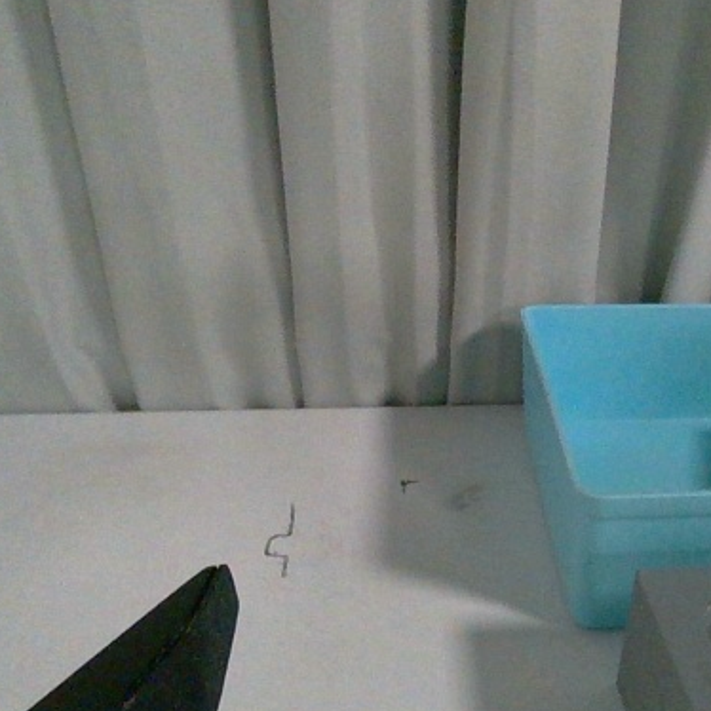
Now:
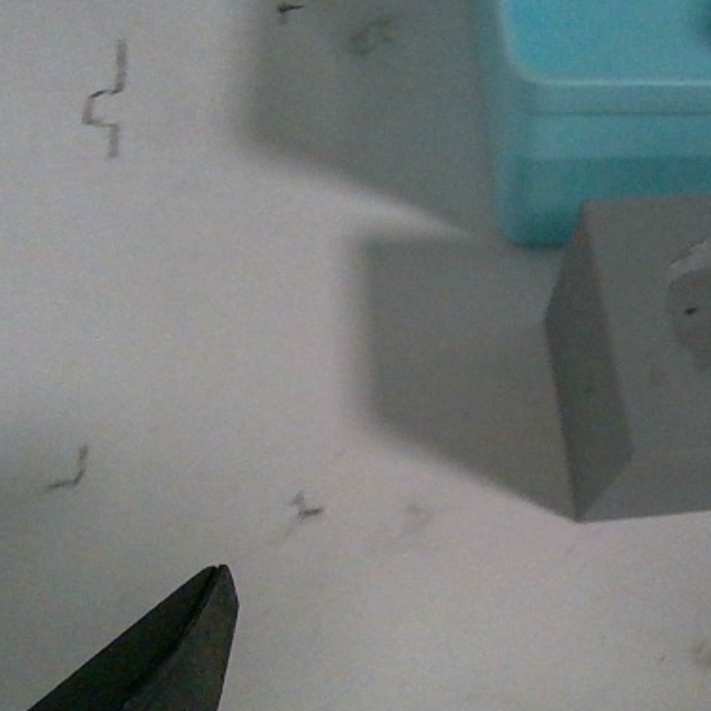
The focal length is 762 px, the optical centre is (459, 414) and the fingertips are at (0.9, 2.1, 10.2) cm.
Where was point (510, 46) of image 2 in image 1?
[575, 478]
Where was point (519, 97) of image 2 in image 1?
[584, 511]
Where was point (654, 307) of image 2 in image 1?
[701, 635]
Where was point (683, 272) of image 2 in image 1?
out of view
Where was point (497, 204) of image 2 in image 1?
[568, 601]
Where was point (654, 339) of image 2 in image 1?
[704, 654]
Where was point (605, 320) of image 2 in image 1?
[666, 645]
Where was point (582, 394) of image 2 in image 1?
out of view
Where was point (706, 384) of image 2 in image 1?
out of view
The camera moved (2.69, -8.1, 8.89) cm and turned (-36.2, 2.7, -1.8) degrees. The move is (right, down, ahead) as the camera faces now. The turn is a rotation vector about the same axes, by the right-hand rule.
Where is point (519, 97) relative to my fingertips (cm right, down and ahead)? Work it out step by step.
In image 1: (584, 511)
Lens distortion: small
Without the rotation = (584, 511) rotated by (36.2, -2.7, 1.8) degrees = (565, -2)
Disparity in y = -2 − 97 = -99 px
Pixels from centre = -2 − 414 = -416 px
Depth = (focal length × move down − pixels from centre × move ahead) ÷ disparity = (762 × (-8.1) − (-416) × 8.89) ÷ (-99) = (-6172.2 − (-3698.24)) ÷ (-99) = -2473.96 ÷ (-99) = 25.0 cm
Right of the camera = (x − centre x) × depth ÷ focal length = (519 − 459) × 25.0 ÷ 762 = 2.0 cm
Down from the camera = (y − centre y) × depth ÷ focal length = (97 − 414) × 25.0 ÷ 762 = -10.4 cm
From the fingertips = (right, down, depth) − fingertips = (2.0, -10.4, 25.0) − (0.9, 2.1, 10.2) = (1.1, -12.5, 14.8) cm
Would closing now pinch that exact spot? no
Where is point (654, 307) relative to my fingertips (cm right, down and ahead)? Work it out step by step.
In image 1: (701, 635)
Lens distortion: small
Without the rotation = (701, 635) rotated by (36.2, -2.7, 1.8) degrees = (666, 144)
Disparity in y = 144 − 307 = -163 px
Pixels from centre = 144 − 414 = -270 px
Depth = (focal length × move down − pixels from centre × move ahead) ÷ disparity = (762 × (-8.1) − (-270) × 8.89) ÷ (-163) = (-6172.2 − (-2400.3)) ÷ (-163) = -3771.9 ÷ (-163) = 23.1 cm
Right of the camera = (x − centre x) × depth ÷ focal length = (654 − 459) × 23.1 ÷ 762 = 5.9 cm
Down from the camera = (y − centre y) × depth ÷ focal length = (307 − 414) × 23.1 ÷ 762 = -3.2 cm
From the fingertips = (right, down, depth) − fingertips = (5.9, -3.2, 23.1) − (0.9, 2.1, 10.2) = (5.0, -5.3, 12.9) cm
Would closing now pinch that exact spot? no
